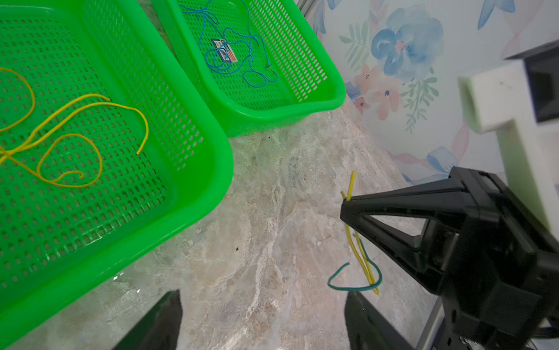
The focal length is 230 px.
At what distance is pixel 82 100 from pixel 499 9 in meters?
0.67

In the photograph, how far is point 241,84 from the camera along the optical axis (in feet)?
1.38

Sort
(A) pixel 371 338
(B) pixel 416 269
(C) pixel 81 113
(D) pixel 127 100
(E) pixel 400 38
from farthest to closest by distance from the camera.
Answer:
(E) pixel 400 38
(D) pixel 127 100
(C) pixel 81 113
(B) pixel 416 269
(A) pixel 371 338

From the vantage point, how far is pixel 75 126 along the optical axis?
247mm

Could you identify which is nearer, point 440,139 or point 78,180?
point 78,180

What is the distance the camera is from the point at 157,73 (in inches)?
9.56

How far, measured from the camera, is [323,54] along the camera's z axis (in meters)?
0.43

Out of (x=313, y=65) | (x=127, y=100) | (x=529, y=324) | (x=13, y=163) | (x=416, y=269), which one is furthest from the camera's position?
(x=313, y=65)

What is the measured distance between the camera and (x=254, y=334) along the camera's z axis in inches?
10.41

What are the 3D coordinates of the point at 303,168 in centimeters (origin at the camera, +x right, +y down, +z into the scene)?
(4.0, -1.1, 41.1)

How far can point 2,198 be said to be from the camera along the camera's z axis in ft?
0.63

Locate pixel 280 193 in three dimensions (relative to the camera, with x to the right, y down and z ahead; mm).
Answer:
(0, 27, 362)

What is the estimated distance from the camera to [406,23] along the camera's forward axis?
0.53 metres

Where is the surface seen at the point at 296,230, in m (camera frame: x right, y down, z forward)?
(0.024, 0.077, 0.349)

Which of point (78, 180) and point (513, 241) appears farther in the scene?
point (78, 180)

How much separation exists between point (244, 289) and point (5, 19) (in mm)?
410

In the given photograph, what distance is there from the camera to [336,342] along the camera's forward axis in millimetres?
312

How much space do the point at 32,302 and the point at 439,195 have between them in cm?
25.2

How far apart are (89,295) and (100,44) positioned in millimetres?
280

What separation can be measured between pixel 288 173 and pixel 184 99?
0.671ft

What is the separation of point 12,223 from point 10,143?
0.253ft

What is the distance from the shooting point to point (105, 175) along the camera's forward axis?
0.803ft
